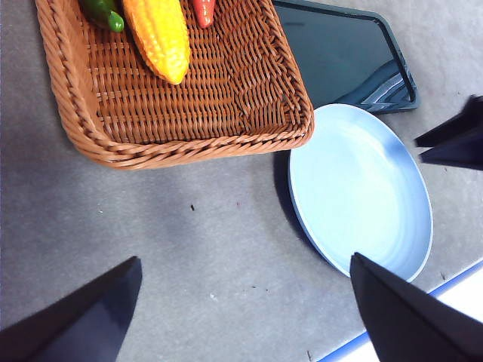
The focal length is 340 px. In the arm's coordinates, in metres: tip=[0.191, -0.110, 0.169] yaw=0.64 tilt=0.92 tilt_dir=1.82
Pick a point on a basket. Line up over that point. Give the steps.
Basket: pixel (189, 148)
Spot straight below the gripper: (152, 310)
Offset right in the image ≈ -0.004 m
Offset up in the image ≈ 0.094 m
Image right, in the arm's axes = (cos(yaw), sin(yaw)) = (cos(0.64), sin(0.64)) = (0.802, 0.597)
Image up, in the arm's axes = (-sin(yaw), cos(yaw)) = (-0.597, 0.802)
Move = offset right * image right + offset up * image up = -0.004 * (0.802, 0.597) + 0.094 * (-0.597, 0.802) = (-0.059, 0.073) m
Goal = tip + move = (0.191, -0.110) + (-0.059, 0.073) = (0.132, -0.037) m
Distance to move = sqrt((-0.059)^2 + 0.073^2) = 0.094 m
Lined up before moving (within 0.02 m)? 0.094 >= 0.02, so no
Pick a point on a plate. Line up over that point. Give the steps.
Plate: pixel (362, 189)
Spot straight below the gripper: (152, 310)
Offset right in the image ≈ 0.225 m
Offset up in the image ≈ 0.141 m
Image right, in the arm's axes = (cos(yaw), sin(yaw)) = (cos(0.64), sin(0.64)) = (0.802, 0.597)
Image up, in the arm's axes = (-sin(yaw), cos(yaw)) = (-0.597, 0.802)
Move = offset right * image right + offset up * image up = 0.225 * (0.802, 0.597) + 0.141 * (-0.597, 0.802) = (0.096, 0.247) m
Goal = tip + move = (0.191, -0.110) + (0.096, 0.247) = (0.287, 0.137) m
Distance to move = sqrt(0.096^2 + 0.247^2) = 0.265 m
Lined up before moving (within 0.02 m)? 0.265 >= 0.02, so no
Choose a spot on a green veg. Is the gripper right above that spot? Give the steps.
Green veg: pixel (102, 11)
Spot straight below the gripper: (152, 310)
Offset right in the image ≈ -0.075 m
Offset up in the image ≈ 0.201 m
Image right, in the arm's axes = (cos(yaw), sin(yaw)) = (cos(0.64), sin(0.64)) = (0.802, 0.597)
Image up, in the arm's axes = (-sin(yaw), cos(yaw)) = (-0.597, 0.802)
Move = offset right * image right + offset up * image up = -0.075 * (0.802, 0.597) + 0.201 * (-0.597, 0.802) = (-0.180, 0.116) m
Goal = tip + move = (0.191, -0.110) + (-0.180, 0.116) = (0.011, 0.006) m
Distance to move = sqrt((-0.180)^2 + 0.116^2) = 0.214 m
Lined up (within 0.02 m)? 0.214 >= 0.02, so no
